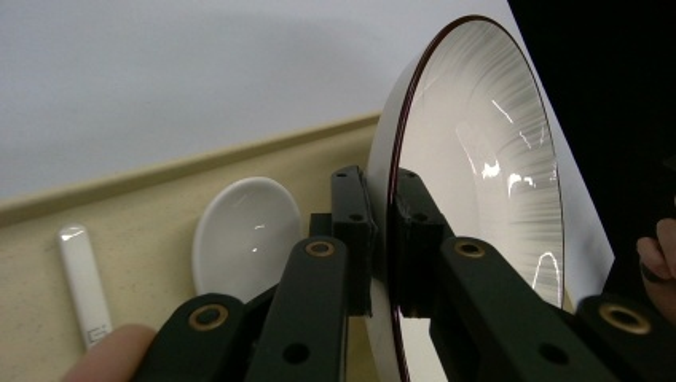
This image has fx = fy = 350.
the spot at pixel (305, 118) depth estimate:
178 mm
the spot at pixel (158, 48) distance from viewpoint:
137 mm
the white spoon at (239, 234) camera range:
136 mm
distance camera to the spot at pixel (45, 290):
96 mm
